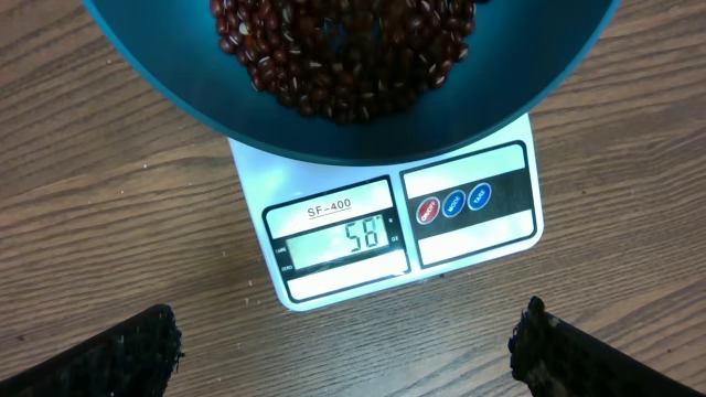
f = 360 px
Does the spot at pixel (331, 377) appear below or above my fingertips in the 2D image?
In the 2D image, the spot at pixel (331, 377) is below the fingertips.
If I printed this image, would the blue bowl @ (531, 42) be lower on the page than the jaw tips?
No.
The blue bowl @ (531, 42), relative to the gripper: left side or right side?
That's right.
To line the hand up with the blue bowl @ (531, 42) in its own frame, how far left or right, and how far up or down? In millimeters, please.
Go 64 millimeters to the right and 67 millimeters up.
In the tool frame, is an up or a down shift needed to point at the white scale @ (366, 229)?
Go down.
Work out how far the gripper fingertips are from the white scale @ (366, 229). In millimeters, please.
That's about 97 millimeters.
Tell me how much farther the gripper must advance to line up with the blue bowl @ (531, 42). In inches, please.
The blue bowl @ (531, 42): 2.7 inches.
